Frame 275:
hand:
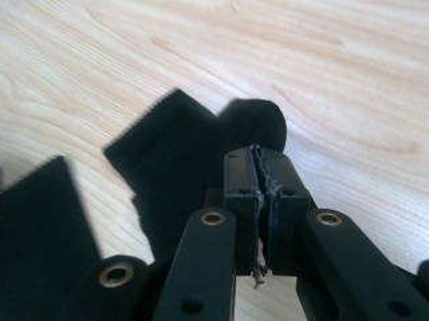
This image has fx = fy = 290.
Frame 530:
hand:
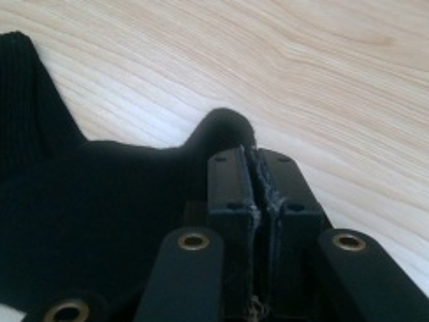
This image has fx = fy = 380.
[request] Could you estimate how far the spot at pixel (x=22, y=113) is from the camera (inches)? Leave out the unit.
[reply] 8.2
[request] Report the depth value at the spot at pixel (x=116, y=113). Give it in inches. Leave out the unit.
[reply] 8.6
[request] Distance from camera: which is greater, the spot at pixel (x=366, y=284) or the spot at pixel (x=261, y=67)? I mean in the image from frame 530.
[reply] spot at pixel (x=261, y=67)
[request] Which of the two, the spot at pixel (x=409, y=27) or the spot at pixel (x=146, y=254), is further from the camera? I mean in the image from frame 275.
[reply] spot at pixel (x=409, y=27)
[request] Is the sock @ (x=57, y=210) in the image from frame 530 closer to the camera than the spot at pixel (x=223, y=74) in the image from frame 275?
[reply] yes
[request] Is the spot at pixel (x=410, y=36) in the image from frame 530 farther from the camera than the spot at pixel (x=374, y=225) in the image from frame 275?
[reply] yes
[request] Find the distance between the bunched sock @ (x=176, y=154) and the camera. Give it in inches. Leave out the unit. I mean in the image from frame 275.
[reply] 7.6
